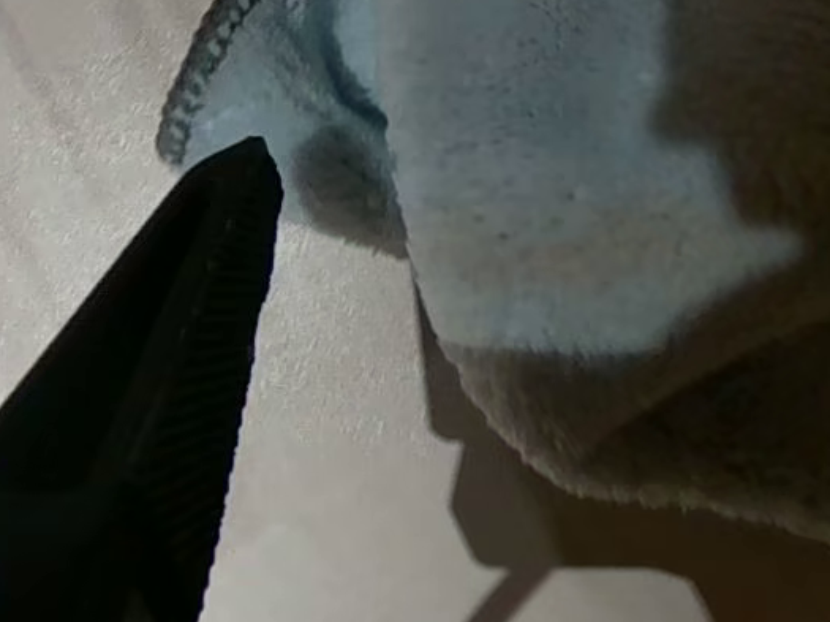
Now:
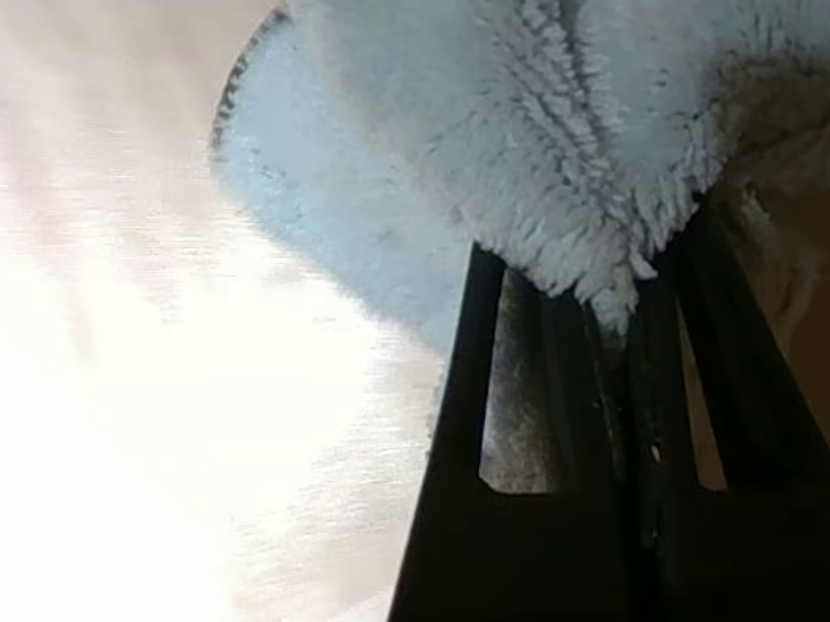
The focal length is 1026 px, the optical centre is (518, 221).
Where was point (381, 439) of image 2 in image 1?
hidden
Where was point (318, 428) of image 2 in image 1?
hidden
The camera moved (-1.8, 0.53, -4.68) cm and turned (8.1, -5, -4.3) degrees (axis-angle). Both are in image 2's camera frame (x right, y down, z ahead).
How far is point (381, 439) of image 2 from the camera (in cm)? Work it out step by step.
Same point in image 1: hidden, so can't triangulate
Estimated depth ≈ 23.1 cm
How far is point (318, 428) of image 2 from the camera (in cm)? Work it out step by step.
Same point in image 1: hidden, so can't triangulate
Estimated depth ≈ 23.2 cm
